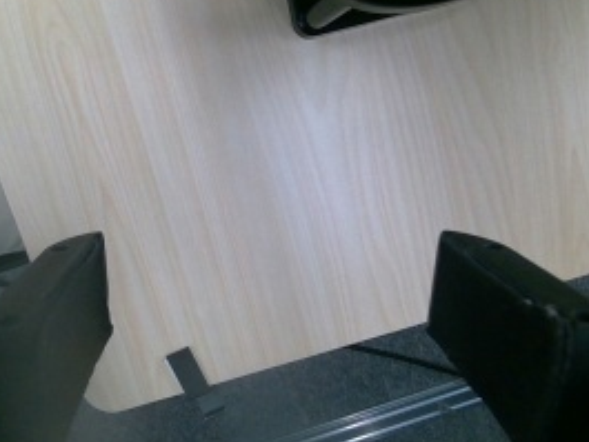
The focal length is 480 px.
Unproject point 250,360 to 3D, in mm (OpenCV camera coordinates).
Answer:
(-37, 115, 394)

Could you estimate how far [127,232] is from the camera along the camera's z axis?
35.1 centimetres

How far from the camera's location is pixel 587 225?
1.409 feet

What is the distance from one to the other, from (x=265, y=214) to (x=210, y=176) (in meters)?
0.052

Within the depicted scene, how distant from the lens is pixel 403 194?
15.36 inches

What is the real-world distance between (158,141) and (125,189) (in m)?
0.044

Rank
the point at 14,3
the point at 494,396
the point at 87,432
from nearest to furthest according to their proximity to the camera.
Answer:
the point at 494,396 < the point at 14,3 < the point at 87,432

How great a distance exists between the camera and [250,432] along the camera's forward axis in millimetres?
1116

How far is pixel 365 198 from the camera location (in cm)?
38.5

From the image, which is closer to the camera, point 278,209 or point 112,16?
point 112,16

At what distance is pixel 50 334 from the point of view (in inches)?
2.68

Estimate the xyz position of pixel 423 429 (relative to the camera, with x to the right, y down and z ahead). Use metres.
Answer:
(0.306, 0.504, 1.200)

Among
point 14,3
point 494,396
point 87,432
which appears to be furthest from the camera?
point 87,432

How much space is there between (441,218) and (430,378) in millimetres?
879

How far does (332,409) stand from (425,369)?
0.236 meters

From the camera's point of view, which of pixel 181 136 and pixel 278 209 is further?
pixel 278 209

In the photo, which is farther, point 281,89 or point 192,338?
point 192,338

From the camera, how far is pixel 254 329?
15.32 inches

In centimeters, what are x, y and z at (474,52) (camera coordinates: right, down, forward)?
(13.0, -12.4, 37.8)

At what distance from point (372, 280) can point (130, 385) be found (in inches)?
8.45

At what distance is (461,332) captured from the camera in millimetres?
95

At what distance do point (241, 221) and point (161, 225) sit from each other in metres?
0.061

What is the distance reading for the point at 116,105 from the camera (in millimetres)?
331
